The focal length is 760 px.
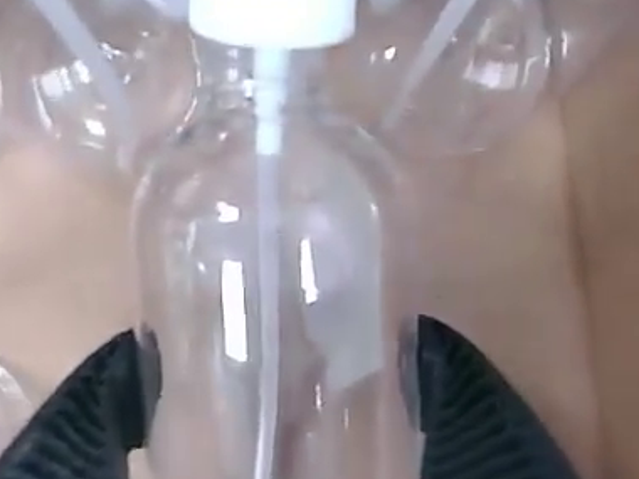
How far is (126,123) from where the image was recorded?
6.02 inches

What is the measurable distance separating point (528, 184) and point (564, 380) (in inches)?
1.54

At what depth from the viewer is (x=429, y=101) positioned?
0.495ft

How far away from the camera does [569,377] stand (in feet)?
0.489

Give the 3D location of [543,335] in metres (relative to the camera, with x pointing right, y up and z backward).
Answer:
(0.044, -0.019, -0.149)

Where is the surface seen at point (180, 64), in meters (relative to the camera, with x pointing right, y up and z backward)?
(-0.028, 0.035, -0.153)

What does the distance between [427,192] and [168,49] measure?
5.9 centimetres

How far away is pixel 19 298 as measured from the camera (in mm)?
152

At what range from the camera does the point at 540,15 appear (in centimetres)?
14.8

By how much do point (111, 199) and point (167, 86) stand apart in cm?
2.5

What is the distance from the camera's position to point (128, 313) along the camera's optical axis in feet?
0.497

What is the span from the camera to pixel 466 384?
116 mm

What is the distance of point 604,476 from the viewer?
0.485ft

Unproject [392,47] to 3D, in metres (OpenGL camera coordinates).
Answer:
(0.014, 0.038, -0.151)

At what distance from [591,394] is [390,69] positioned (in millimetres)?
74

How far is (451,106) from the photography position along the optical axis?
151 mm

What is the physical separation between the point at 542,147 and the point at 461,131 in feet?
0.053

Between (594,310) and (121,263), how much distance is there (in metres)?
0.093
